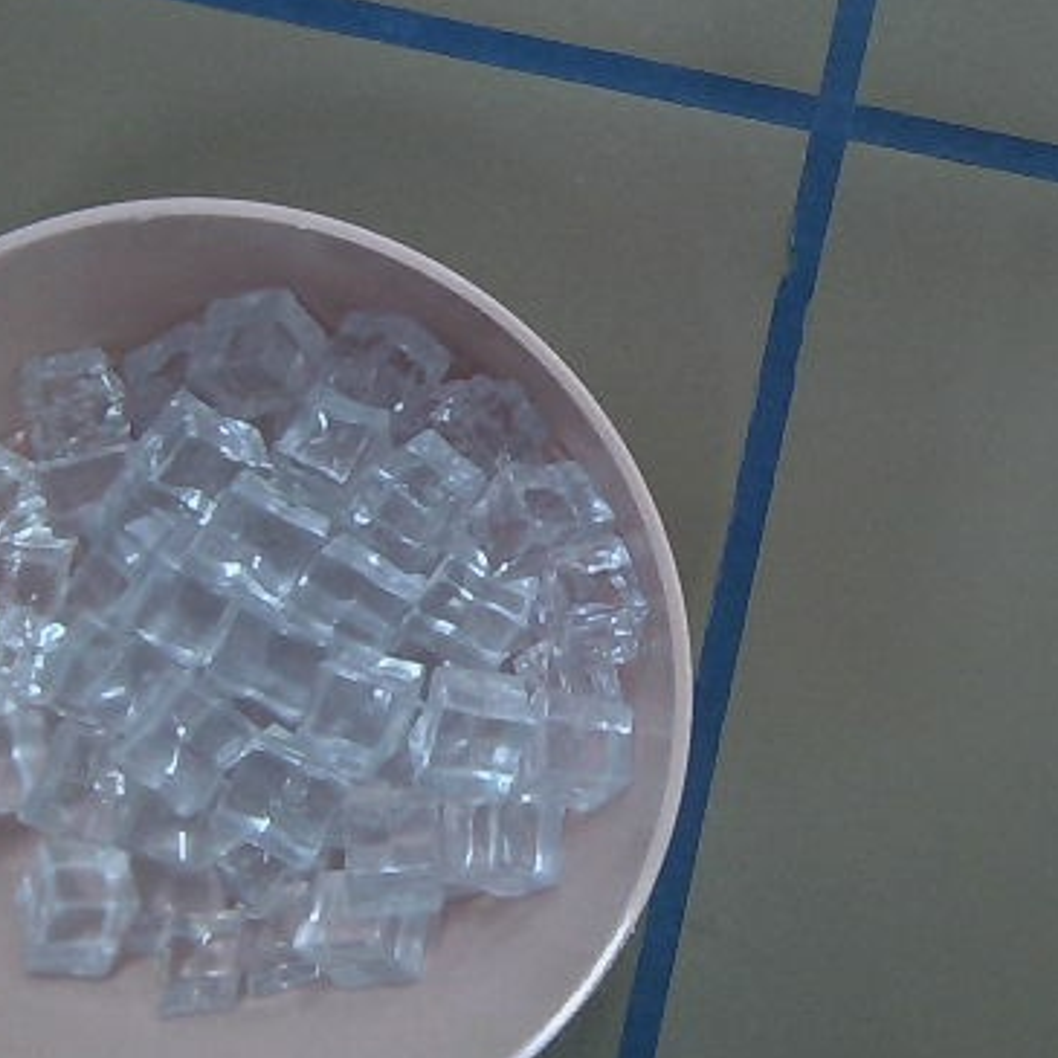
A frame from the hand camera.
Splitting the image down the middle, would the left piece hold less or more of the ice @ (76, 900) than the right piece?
more
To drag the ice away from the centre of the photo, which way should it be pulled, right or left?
left
